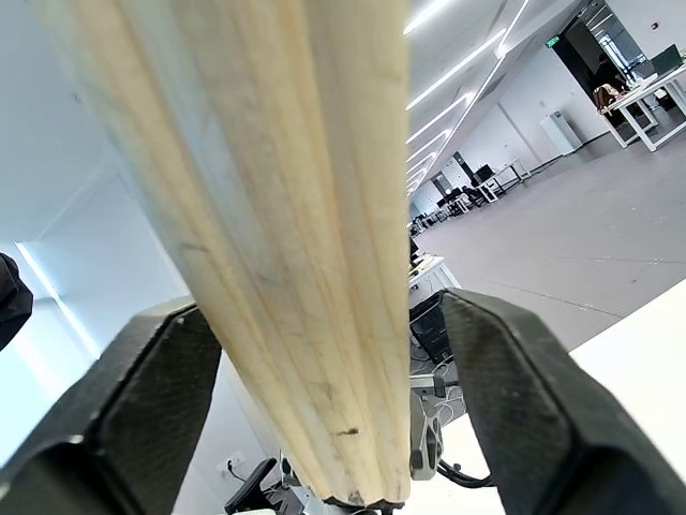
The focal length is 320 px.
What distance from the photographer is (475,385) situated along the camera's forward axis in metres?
0.083

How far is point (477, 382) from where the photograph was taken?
3.19 inches

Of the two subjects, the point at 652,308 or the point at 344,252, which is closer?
the point at 344,252

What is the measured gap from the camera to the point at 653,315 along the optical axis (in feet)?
1.781

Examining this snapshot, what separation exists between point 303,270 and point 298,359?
0.023 meters

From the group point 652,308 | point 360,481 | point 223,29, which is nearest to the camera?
point 223,29

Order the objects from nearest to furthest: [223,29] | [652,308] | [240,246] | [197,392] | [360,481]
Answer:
1. [223,29]
2. [240,246]
3. [197,392]
4. [360,481]
5. [652,308]

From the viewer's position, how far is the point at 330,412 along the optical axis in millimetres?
85

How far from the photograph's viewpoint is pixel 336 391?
0.080 metres

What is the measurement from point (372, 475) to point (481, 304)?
6.7 centimetres

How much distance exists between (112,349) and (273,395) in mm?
36

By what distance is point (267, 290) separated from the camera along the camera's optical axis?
0.063 metres

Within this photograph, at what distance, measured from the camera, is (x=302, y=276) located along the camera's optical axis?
61mm

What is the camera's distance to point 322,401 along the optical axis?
82 millimetres

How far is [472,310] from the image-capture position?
0.269 feet

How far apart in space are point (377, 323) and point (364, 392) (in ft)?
0.073

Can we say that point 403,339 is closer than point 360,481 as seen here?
Yes

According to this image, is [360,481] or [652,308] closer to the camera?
[360,481]

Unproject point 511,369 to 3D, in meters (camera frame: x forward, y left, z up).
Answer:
(0.064, -0.034, -0.018)

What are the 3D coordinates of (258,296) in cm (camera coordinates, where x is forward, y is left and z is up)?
(6.4, 1.6, -0.4)

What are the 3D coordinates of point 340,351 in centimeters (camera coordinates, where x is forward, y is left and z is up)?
(7.2, 0.0, -1.6)

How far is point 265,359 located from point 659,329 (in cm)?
68.2
